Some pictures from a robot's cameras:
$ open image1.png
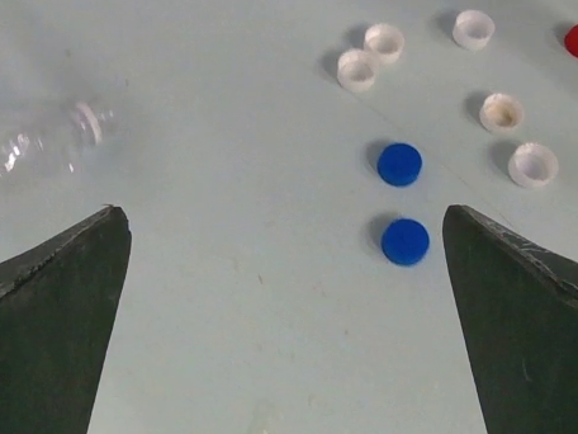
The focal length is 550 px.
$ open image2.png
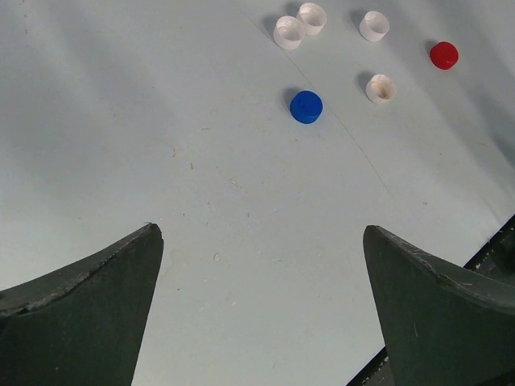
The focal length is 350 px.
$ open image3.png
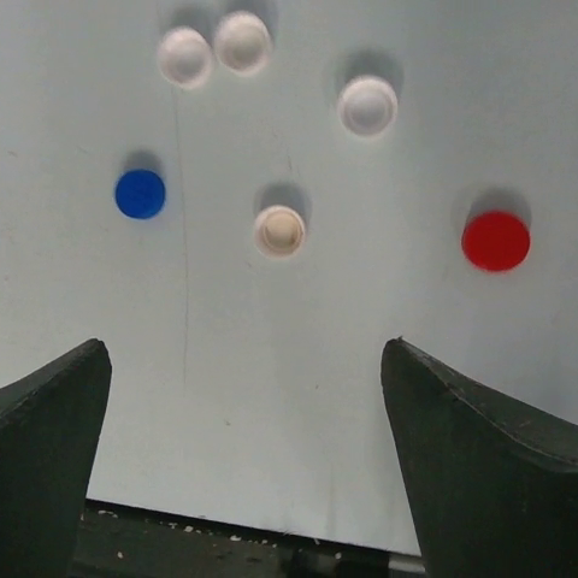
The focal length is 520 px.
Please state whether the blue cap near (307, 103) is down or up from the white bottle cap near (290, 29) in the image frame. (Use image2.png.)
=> Down.
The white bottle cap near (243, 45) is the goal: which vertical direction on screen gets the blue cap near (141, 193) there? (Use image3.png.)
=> Up.
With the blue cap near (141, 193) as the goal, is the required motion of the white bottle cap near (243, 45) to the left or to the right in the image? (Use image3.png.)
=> Left.
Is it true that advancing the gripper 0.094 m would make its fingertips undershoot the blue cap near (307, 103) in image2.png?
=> Yep.
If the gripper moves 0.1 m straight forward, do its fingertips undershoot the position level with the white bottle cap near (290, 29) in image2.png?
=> Yep.
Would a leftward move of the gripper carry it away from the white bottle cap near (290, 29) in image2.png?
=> Yep.
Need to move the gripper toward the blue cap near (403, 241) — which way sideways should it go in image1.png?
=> Right.
